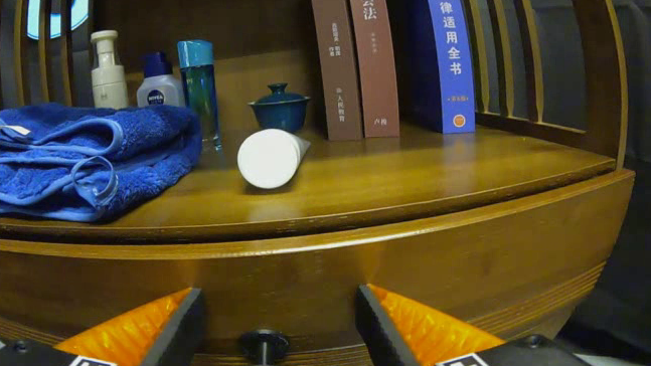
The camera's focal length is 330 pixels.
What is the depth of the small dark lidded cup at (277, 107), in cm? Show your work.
Physical size ≈ 6.5 cm
Edges: (250, 103), (305, 111)
Size in the image = sqrt((305 - 250)^2 + (111 - 103)^2) = 56 px
Distance = focal length * physical size / size in the image = 330 * 6.5 / 56 = 38.3 cm
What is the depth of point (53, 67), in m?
0.349
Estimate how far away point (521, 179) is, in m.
0.154
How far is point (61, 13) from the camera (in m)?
0.350
